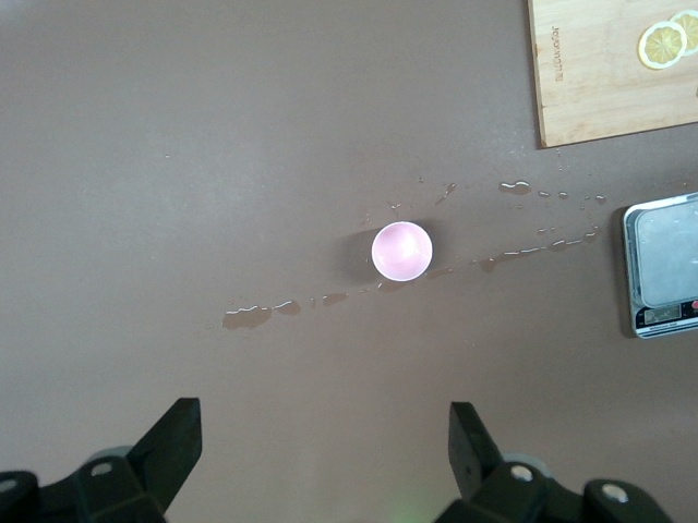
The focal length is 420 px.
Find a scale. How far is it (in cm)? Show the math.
Pixel: (660, 228)
Edge pixels: (660, 201), (660, 335)
Size in pixels = 335 - 201 = 134 px
Actual size ~ 20.2 cm
Distance = focal length * actual size / size in pixels = 420 * 20.2 / 134 = 63.3 cm
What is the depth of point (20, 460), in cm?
67.1
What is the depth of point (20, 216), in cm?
60.5
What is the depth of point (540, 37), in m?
0.566
